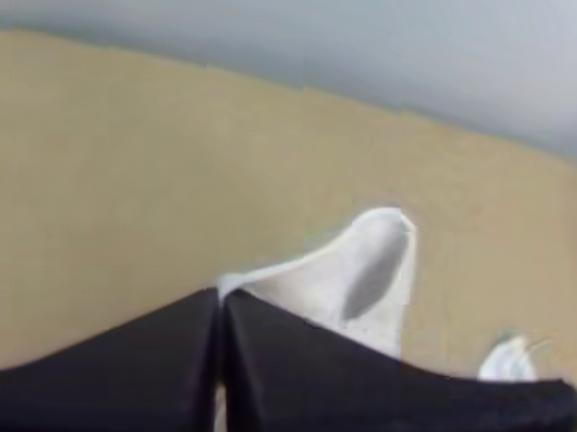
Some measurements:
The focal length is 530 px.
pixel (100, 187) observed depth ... 404 millimeters
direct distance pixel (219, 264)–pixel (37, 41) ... 267 millimeters
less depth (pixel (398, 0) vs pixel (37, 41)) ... pixel (37, 41)
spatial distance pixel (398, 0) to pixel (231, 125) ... 221 millimeters
